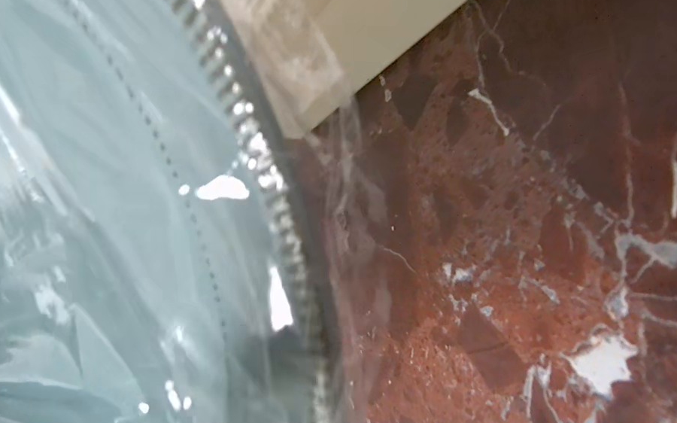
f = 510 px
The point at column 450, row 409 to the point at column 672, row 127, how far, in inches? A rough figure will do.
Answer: It's about 5 inches.
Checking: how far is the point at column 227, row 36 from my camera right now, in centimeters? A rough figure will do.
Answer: The point at column 227, row 36 sits about 7 centimeters away.
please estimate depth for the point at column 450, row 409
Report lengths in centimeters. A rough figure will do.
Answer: It's 21 centimeters away.
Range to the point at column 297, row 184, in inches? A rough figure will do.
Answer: I'd say 3 inches.
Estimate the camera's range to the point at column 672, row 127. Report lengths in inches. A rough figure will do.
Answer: That's 5 inches.
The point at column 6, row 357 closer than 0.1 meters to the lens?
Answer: no
